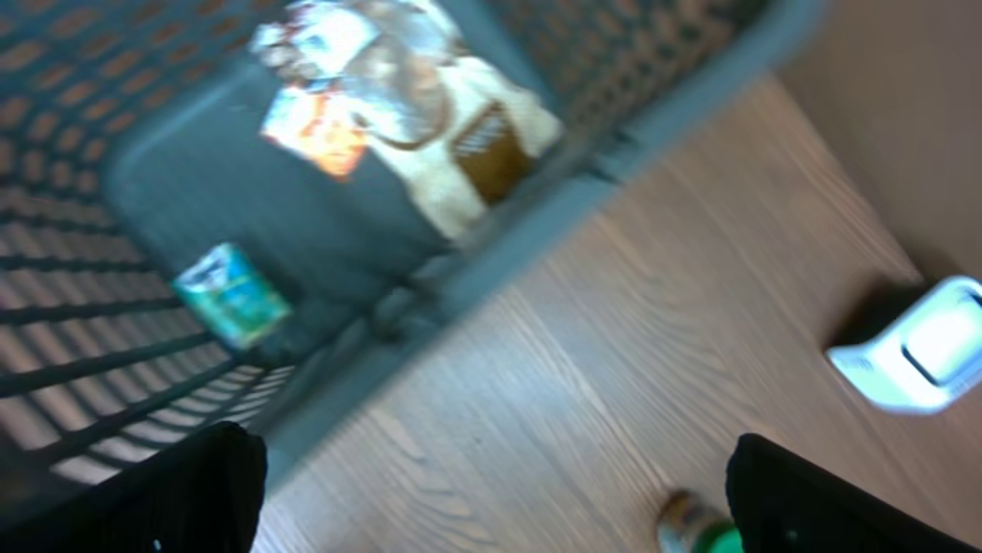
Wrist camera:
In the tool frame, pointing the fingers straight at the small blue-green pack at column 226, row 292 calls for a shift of 0.204 metres to the left and 0.104 metres down.
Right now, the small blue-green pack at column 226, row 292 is 0.349 metres from the gripper tips.
